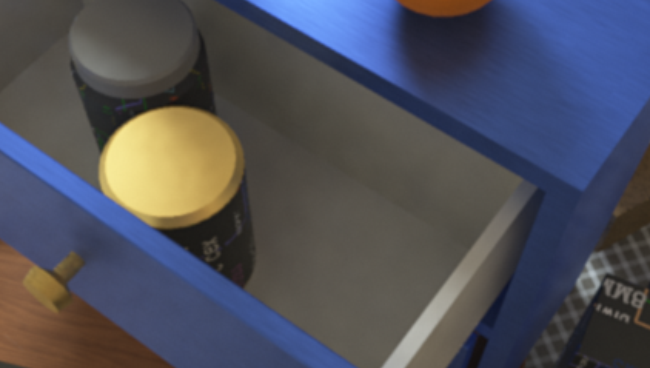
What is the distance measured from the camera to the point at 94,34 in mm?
517

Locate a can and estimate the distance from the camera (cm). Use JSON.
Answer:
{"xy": [185, 185], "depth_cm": 47.9}

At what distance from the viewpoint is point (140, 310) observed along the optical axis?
49.5 centimetres

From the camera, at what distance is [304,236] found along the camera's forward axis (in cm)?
58.9

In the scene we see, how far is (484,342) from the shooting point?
0.657 metres

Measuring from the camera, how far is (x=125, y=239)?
419 mm

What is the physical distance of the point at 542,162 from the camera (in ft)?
1.377
